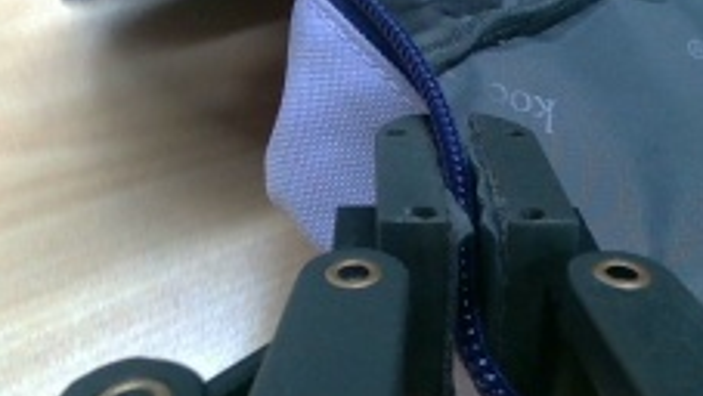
Given point (x=295, y=323) and point (x=29, y=252), return the one farther from the camera.
Answer: Point (x=29, y=252), by depth.
Need the closer of point (x=51, y=1) and point (x=515, y=224) to the camera.
Answer: Should be point (x=515, y=224).
What's the spatial distance between point (x=605, y=196) and point (x=515, y=224)?
Answer: Roughly 3.4 inches.
Tell me how far into the scene point (x=342, y=100) sits, measured from the camera.
Answer: About 5.4 inches.
Checking: how far is point (x=605, y=196) from my camera right now?
Answer: It's 6.2 inches away.
How far does the camera sit from point (x=326, y=32)?
Answer: It's roughly 5.3 inches from the lens.
What's the 3D distance point (x=326, y=32) to point (x=51, y=1)?
Answer: Best guess: 4.6 inches.
